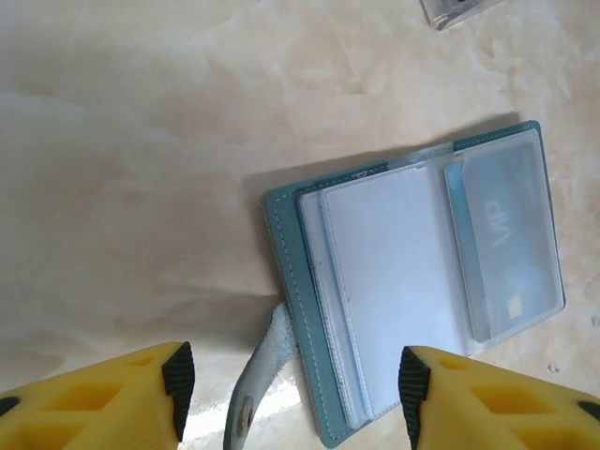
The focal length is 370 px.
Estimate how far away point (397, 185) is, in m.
0.149
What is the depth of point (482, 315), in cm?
17.0
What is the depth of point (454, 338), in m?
0.164
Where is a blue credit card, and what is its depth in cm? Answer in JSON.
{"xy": [497, 189], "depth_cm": 17.2}
